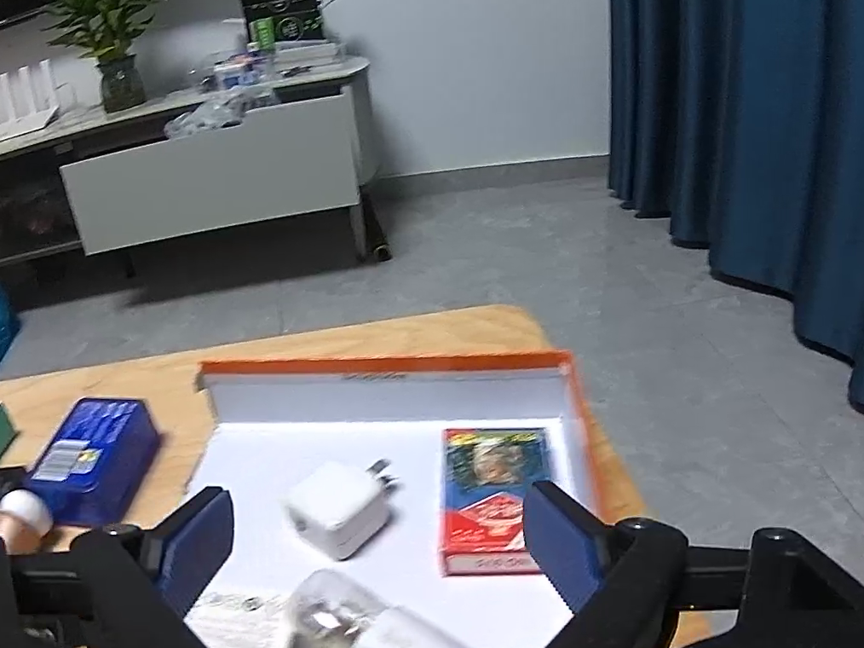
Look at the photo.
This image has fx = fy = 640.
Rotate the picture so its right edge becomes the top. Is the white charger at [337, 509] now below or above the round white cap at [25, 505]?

Above.

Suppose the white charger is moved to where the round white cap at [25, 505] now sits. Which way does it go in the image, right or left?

Left.

